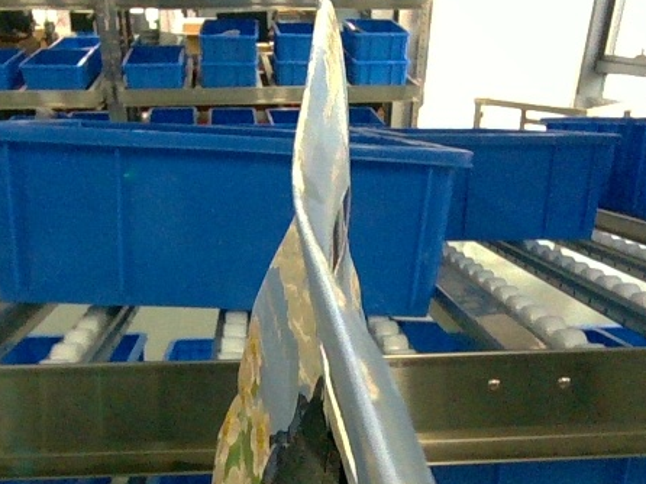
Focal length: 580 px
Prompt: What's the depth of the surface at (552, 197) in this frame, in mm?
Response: The camera is 891 mm from the surface at (552, 197).

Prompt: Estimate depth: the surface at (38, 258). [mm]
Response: Close to 546 mm.

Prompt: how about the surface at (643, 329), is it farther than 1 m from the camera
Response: no

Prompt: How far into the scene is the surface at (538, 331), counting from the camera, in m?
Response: 0.598 m, roughly.

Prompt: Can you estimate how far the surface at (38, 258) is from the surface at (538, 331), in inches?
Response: Best guess: 19.7 in.

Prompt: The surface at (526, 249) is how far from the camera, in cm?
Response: Its depth is about 94.2 cm.

